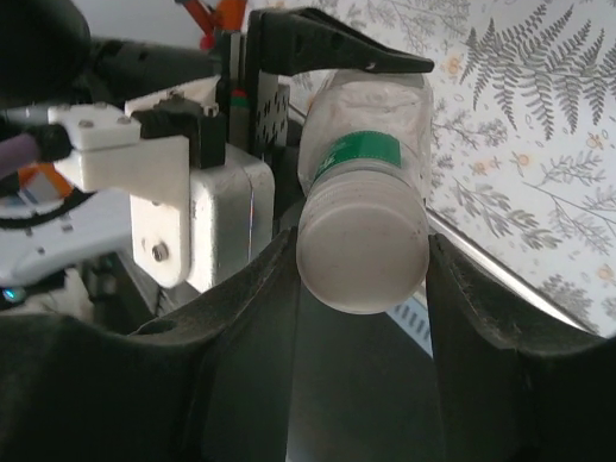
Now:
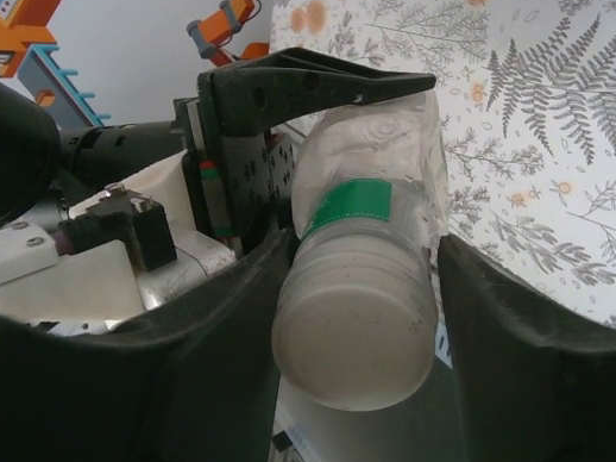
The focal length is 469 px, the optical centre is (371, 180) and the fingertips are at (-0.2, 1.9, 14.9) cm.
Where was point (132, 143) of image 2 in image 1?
[156, 61]
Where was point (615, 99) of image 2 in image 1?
[577, 83]
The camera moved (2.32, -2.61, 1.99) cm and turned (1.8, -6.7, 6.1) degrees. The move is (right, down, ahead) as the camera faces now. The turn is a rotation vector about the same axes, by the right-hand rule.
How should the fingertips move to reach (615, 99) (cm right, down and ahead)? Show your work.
In image 1: (577, 83)
Lens distortion: small
Corrected for the turn = (577, 83) rotated by (-1.8, 6.7, -6.1) degrees = (633, 68)
Disparity in y = 68 - 99 = -31 px
Pixels from centre = 68 - 180 = -112 px
Depth = (focal length * move down - pixels from centre * move ahead) / disparity = (469 * (-2.61) - (-112) * 1.99) / (-31) = (-1224.09 - (-222.88)) / (-31) = -1001.21 / (-31) = 32.3 cm
Right of the camera ~ 17.0 cm
Down from the camera ~ -5.6 cm
From the fingertips = (right, down, depth) - fingertips = (17.0, -5.6, 32.3) - (-0.2, 1.9, 14.9) = (17.2, -7.5, 17.4) cm
Would the fingertips close on that exact spot? no
